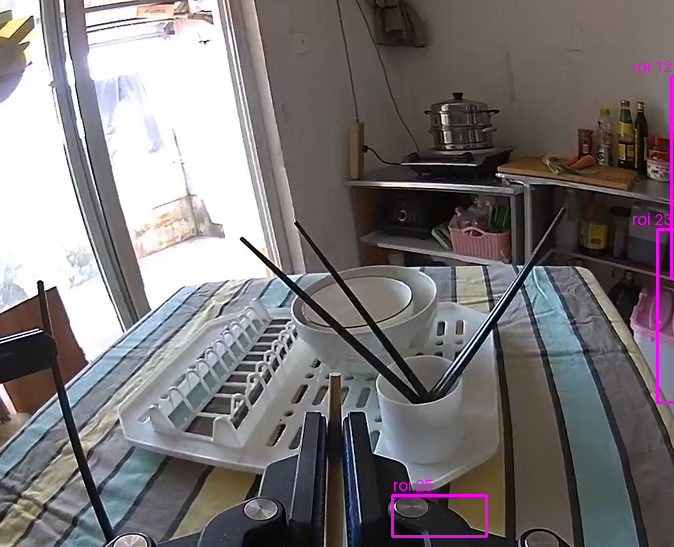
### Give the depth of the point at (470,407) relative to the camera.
Around 34.2 cm

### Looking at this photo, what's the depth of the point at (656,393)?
Around 31.5 cm

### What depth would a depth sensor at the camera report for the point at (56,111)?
Around 101.6 cm

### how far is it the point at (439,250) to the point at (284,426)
Around 126.9 cm

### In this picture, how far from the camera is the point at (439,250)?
Around 154.7 cm

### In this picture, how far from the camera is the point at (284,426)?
Around 37.8 cm

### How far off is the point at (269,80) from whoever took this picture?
Around 138.3 cm

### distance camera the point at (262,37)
Around 132.7 cm

